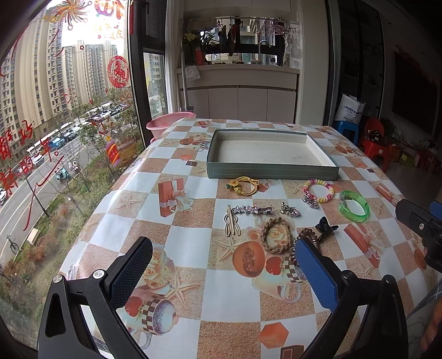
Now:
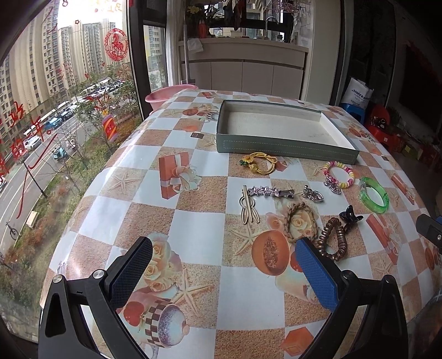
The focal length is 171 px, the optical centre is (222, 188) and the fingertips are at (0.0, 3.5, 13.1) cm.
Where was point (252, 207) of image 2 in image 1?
[234, 223]
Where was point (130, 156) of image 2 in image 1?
[133, 181]
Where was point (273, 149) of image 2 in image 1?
[257, 173]
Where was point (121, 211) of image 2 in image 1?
[126, 226]
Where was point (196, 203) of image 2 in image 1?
[188, 220]
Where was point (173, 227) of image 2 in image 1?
[168, 239]
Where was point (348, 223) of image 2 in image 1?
[323, 232]
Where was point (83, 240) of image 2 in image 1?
[93, 248]
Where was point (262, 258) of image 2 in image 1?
[241, 263]
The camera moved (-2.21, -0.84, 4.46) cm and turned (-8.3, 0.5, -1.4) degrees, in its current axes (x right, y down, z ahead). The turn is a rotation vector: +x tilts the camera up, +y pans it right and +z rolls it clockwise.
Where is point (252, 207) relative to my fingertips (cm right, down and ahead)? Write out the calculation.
In image 1: (234, 223)
Lens distortion: small
Corrected for the turn = (234, 223) rotated by (8.3, -0.5, 1.4) degrees = (232, 198)
Disparity in x = 232 − 252 = -20 px
Pixels from centre = 232 − 222 = 10 px
Depth = (focal length × move right − pixels from centre × move ahead) ÷ disparity = (171 × (-2.21) − 10 × 4.46) ÷ (-20) = (-377.91 − 44.6) ÷ (-20) = -422.51 ÷ (-20) = 21.1 cm
Right of the camera = (x − centre x) × depth ÷ focal length = (252 − 222) × 21.1 ÷ 171 = 3.7 cm
Down from the camera = (y − centre y) × depth ÷ focal length = (207 − 188) × 21.1 ÷ 171 = 2.3 cm
From the fingertips = (right, down, depth) − fingertips = (3.7, 2.3, 21.1) − (0.0, 3.5, 13.1) = (3.7, -1.2, 8.0) cm
Between the fingers? no
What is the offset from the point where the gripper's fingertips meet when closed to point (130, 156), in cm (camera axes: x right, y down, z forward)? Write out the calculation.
In image 1: (133, 181)
Lens distortion: too large to triangulate
Estimated depth ≈ 27.2 cm
Right of the camera ≈ -16.7 cm
Down from the camera ≈ -5.9 cm
From the fingertips = (right, down, depth) − fingertips = (-16.7, -5.9, 27.2) − (0.0, 3.5, 13.1) = (-16.7, -9.4, 14.1) cm
Between the fingers? no
